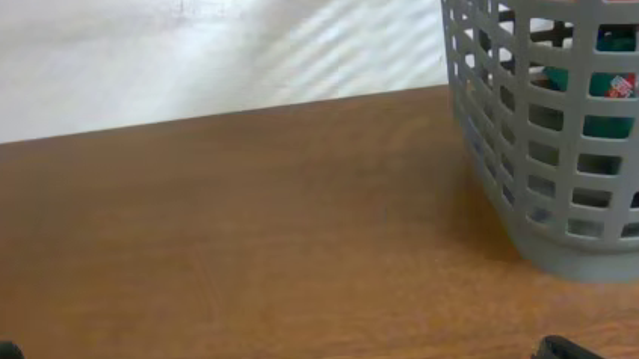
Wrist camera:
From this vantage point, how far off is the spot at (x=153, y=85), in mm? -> 610 millimetres
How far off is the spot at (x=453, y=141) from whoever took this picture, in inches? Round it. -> 19 inches
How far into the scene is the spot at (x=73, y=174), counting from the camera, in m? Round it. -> 0.54 metres
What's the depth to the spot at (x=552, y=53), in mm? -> 243 millimetres
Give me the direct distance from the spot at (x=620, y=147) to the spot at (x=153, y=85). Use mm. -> 518 millimetres
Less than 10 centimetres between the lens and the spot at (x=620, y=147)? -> no
